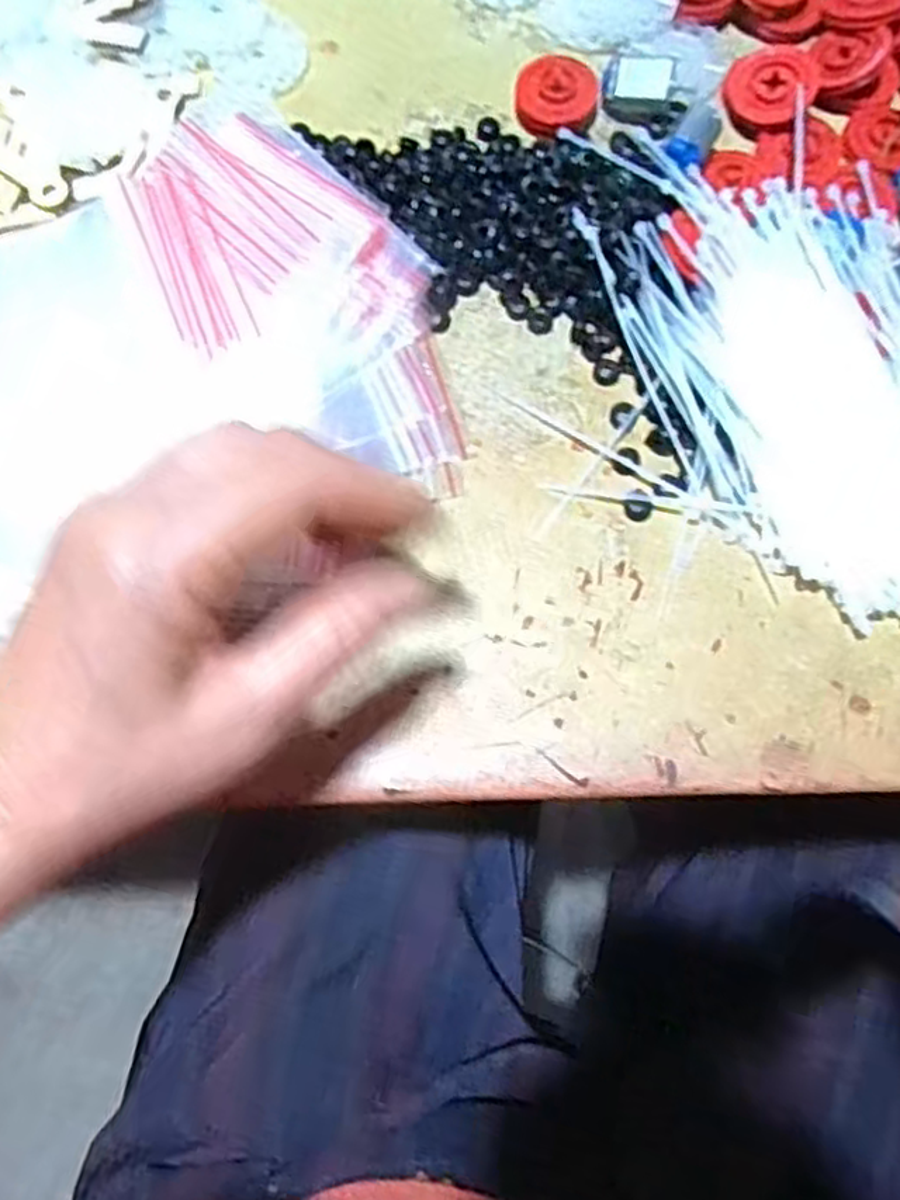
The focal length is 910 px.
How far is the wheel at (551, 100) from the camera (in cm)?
36.2
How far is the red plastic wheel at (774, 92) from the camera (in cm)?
35.7
